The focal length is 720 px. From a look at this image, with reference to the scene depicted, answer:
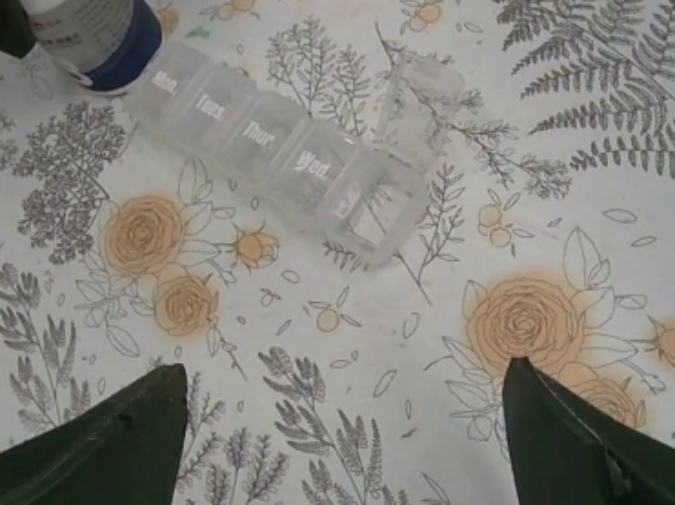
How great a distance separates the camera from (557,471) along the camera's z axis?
0.110 meters

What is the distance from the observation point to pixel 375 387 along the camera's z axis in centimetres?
27.2

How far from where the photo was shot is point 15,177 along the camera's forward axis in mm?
354

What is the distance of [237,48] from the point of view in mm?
349

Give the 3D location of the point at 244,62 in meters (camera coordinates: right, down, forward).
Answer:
(-0.044, -0.090, 0.345)

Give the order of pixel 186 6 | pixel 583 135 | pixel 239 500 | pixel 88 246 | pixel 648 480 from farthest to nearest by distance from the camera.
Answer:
pixel 186 6 > pixel 88 246 > pixel 583 135 > pixel 239 500 > pixel 648 480

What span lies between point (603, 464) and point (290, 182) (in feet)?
0.688

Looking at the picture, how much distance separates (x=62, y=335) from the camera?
31.5cm

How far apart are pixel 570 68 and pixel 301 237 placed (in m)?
0.133

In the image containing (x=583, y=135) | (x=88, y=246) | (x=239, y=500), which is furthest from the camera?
(x=88, y=246)

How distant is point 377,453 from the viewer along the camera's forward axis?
0.262 metres

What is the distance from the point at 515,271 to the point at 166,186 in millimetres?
161

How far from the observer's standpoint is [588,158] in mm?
284

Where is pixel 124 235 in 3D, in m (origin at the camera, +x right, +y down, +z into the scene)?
(-0.096, -0.008, 0.326)

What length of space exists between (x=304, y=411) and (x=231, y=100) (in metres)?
0.134

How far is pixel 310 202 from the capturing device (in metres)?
0.281

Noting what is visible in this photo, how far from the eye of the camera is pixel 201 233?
316 millimetres

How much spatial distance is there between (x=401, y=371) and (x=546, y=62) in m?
0.145

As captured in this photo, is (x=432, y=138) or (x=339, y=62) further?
(x=339, y=62)

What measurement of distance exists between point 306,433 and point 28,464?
0.613 ft

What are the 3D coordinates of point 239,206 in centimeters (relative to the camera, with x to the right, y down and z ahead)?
(-4.3, -2.0, 31.6)

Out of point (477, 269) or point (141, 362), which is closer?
point (477, 269)
